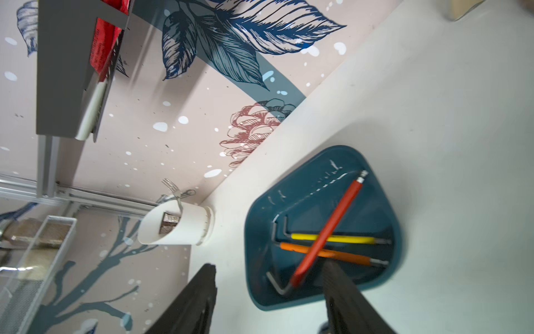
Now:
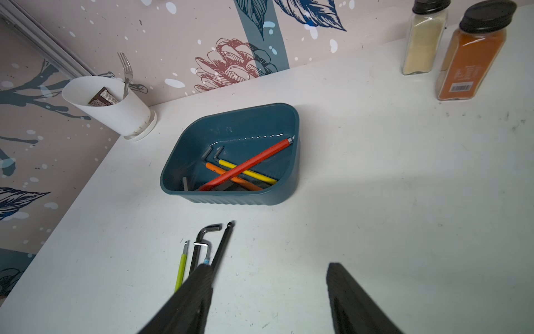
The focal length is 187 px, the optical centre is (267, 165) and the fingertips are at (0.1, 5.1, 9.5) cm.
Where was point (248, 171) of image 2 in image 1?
[333, 237]
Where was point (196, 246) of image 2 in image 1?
out of view
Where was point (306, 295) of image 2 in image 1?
out of view
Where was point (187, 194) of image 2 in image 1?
[286, 307]
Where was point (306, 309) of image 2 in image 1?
out of view
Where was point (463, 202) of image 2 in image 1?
out of view
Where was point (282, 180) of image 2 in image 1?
[396, 244]
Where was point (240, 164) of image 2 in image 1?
[321, 232]
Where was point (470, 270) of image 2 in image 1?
out of view
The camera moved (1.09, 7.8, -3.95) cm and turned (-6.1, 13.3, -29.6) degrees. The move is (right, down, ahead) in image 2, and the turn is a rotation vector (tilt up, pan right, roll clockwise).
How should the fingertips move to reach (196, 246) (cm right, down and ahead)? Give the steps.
Same point in image 1: out of view, so can't triangulate
Depth by eye ≈ 29.8 cm
Right of the camera ≈ -11.4 cm
Down from the camera ≈ 12.0 cm
Offset = (right, down, depth) - fingertips = (-11.4, 12.0, 29.8) - (0.1, 5.1, 9.5) = (-11.5, 6.9, 20.3) cm
Would the fingertips close on that exact spot? no
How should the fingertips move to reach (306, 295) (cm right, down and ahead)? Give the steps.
Same point in image 1: out of view, so can't triangulate
Depth by eye ≈ 22.2 cm
Right of the camera ≈ 4.6 cm
Down from the camera ≈ 14.4 cm
Offset = (right, down, depth) - fingertips = (4.6, 14.4, 22.2) - (0.1, 5.1, 9.5) = (4.5, 9.3, 12.7) cm
Would the fingertips close on that exact spot? no
